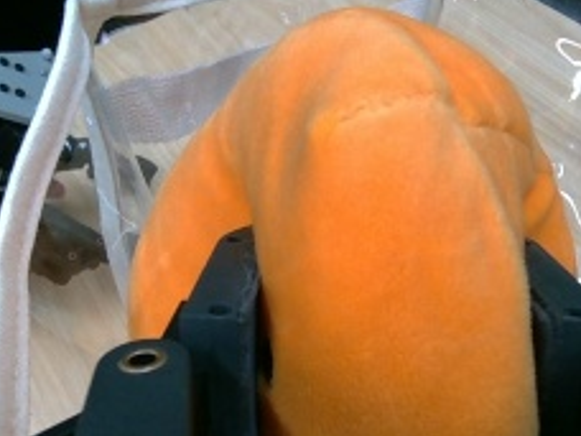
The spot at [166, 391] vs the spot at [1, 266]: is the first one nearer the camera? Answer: Yes
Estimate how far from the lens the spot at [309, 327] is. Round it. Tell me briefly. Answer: About 0.07 meters.
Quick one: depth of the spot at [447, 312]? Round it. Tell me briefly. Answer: Approximately 0.07 meters.
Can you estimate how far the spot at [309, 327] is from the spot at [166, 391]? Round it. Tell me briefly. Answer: Roughly 0.02 meters in a straight line.
